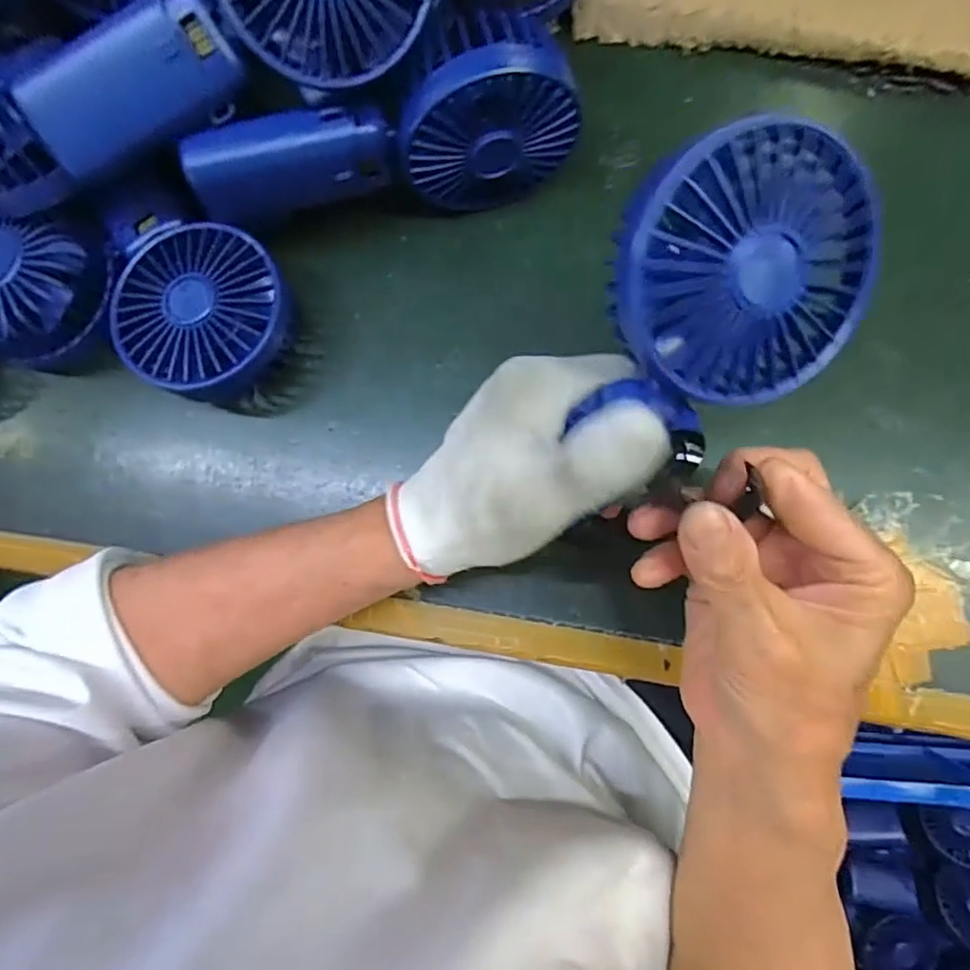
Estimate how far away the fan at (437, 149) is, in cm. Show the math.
Endpoints: (204, 210), (579, 97)
True size ≈ 19.4 cm
Size in pixels = √((579 − 204)² + (210 − 97)²) = 392 px
Focal length ≈ 610 px
Depth = focal length × true size ÷ size in pixels = 610 × 19.4 ÷ 392 = 30.2 cm
